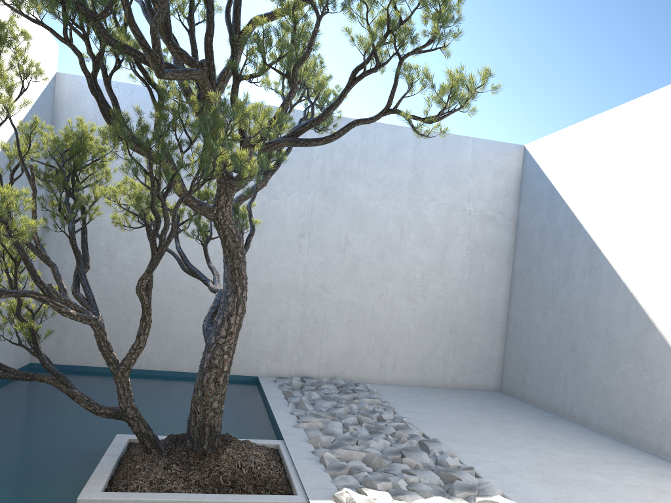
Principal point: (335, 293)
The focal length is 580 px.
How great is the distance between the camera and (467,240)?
6.34 m

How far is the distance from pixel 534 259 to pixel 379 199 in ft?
5.66

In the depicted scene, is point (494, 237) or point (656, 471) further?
point (494, 237)

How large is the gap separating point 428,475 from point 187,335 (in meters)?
3.37

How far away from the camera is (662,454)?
4.14 m

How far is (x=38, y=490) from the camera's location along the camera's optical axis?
262cm

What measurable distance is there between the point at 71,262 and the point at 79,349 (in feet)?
2.75

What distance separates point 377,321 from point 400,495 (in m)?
3.44

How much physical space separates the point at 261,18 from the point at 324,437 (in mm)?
2444

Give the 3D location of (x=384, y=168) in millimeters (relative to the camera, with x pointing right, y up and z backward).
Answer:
(523, 1321, -6126)

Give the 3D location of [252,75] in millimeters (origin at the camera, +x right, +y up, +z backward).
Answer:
(-346, 910, -2419)

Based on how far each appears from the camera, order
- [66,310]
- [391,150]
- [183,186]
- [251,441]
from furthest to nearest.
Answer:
[391,150]
[251,441]
[183,186]
[66,310]

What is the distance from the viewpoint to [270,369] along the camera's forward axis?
5.95m

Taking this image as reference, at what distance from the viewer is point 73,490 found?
2652 millimetres

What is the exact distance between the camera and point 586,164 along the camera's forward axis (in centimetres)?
531

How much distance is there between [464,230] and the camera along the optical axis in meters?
6.33

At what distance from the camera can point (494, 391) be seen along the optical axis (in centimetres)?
643

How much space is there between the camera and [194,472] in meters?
2.77

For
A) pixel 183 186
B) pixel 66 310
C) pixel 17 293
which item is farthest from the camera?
pixel 183 186

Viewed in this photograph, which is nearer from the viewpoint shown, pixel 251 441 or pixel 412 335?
pixel 251 441

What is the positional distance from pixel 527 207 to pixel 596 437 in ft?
8.76

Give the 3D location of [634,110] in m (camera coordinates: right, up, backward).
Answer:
(2.45, 1.50, -4.74)

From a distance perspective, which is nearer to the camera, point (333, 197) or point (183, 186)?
point (183, 186)
